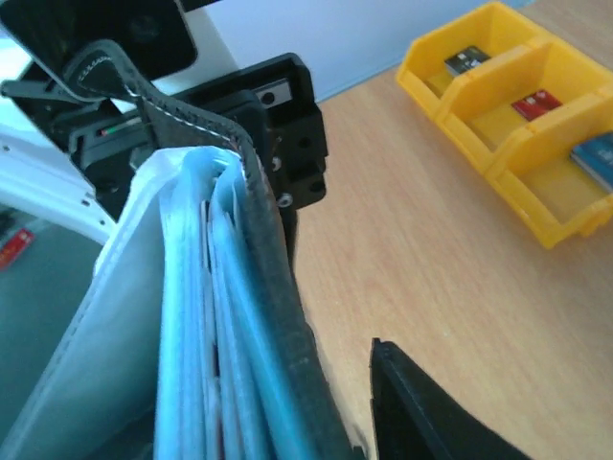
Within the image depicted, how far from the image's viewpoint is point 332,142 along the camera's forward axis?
63.2 cm

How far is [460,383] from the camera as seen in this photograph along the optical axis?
404 millimetres

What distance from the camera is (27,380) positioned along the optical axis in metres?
0.57

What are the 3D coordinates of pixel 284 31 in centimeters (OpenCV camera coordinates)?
(-3.2, -33.3, 63.6)

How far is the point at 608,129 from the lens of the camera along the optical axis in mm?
476

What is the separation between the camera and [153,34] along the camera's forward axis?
0.390 ft

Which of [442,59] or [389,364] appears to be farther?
[442,59]

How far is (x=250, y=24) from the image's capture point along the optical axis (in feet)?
2.00

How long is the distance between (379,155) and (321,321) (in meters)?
0.27

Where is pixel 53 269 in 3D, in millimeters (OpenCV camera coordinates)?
(-458, 78, 682)

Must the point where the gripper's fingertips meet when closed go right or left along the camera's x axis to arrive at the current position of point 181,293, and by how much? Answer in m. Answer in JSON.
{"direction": "left", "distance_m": 0.019}

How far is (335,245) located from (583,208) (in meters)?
0.31

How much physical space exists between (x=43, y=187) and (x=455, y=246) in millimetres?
481

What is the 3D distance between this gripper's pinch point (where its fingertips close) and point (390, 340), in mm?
381

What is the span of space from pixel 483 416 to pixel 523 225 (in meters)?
0.23

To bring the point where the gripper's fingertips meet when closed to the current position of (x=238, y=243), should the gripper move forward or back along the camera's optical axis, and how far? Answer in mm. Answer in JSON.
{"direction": "back", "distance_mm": 40}

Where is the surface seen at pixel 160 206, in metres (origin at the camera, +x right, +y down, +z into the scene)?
(-0.024, -0.003, 0.063)

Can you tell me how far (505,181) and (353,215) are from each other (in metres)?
0.20

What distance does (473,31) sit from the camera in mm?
593

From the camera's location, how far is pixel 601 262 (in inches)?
16.51

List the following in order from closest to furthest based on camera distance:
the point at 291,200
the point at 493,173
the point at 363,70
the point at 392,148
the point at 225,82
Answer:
the point at 225,82
the point at 291,200
the point at 493,173
the point at 392,148
the point at 363,70

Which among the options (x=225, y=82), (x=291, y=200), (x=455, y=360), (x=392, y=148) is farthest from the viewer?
(x=392, y=148)

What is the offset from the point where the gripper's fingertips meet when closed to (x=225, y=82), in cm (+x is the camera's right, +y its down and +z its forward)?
(-3.3, -9.3, 5.9)

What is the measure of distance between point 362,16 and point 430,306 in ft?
1.67

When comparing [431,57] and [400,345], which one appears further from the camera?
[431,57]

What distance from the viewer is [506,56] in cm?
50.7

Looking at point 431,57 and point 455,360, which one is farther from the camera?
point 431,57
